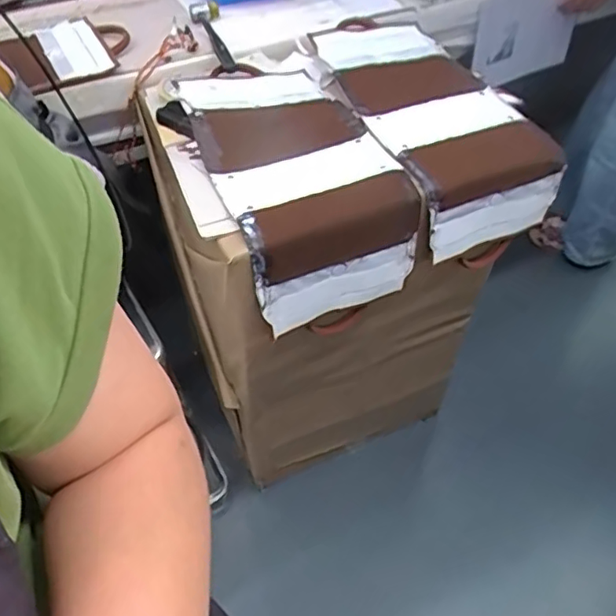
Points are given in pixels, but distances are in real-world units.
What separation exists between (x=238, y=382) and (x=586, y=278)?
1175 mm

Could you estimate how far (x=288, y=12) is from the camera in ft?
3.44

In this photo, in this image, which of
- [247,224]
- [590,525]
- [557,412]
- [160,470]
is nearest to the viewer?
[160,470]

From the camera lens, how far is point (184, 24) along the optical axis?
1009mm

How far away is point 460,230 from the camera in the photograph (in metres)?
0.86

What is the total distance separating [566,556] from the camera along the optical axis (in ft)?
4.23

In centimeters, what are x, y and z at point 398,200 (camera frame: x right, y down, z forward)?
(12.4, -14.6, 80.1)

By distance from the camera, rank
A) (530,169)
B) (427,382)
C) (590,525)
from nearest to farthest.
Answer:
(530,169)
(427,382)
(590,525)

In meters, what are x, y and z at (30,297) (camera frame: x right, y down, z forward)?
(-0.101, -0.004, 0.213)

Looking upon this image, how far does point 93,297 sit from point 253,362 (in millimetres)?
648

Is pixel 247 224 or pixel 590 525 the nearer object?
pixel 247 224

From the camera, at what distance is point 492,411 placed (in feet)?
5.36

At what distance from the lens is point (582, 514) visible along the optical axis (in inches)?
54.13

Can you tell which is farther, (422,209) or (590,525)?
(590,525)

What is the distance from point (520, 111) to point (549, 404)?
39.23 inches

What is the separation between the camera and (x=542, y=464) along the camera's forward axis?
59.16 inches

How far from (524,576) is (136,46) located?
4.266 feet

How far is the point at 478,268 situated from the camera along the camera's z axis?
0.96 meters

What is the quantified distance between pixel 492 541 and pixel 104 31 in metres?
1.31

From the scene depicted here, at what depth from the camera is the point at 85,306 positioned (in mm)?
237

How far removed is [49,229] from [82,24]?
3.162ft

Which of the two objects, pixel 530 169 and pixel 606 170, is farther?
pixel 606 170

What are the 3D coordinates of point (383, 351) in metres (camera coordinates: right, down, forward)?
(0.137, 0.079, 1.065)
